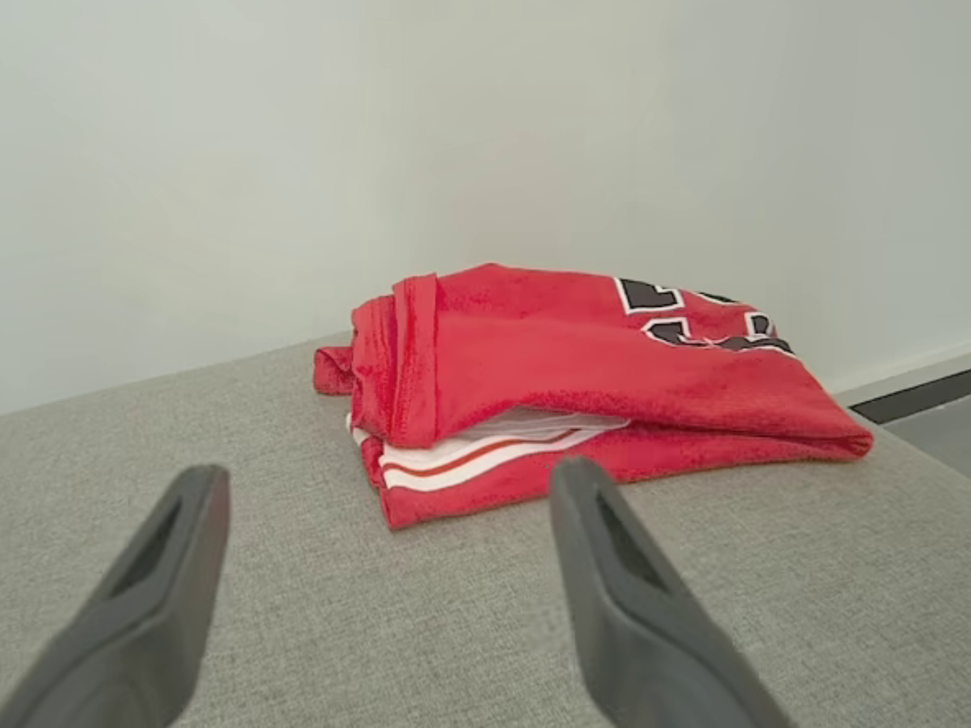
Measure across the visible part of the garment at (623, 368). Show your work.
Physical size ≈ 20.0 cm
Edges: (350, 410), (787, 344)
Size in pixels = √((787 - 350)² + (410 - 344)²) = 442 px
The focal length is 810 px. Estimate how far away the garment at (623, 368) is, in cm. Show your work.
Distance = focal length × physical size / size in pixels = 810 × 20.0 / 442 = 36.7 cm
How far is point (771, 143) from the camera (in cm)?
72.4
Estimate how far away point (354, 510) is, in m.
0.32
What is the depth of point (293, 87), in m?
0.59
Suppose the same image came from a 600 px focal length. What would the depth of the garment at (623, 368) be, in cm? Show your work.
Distance = focal length × physical size / size in pixels = 600 × 20.0 / 442 = 27.1 cm
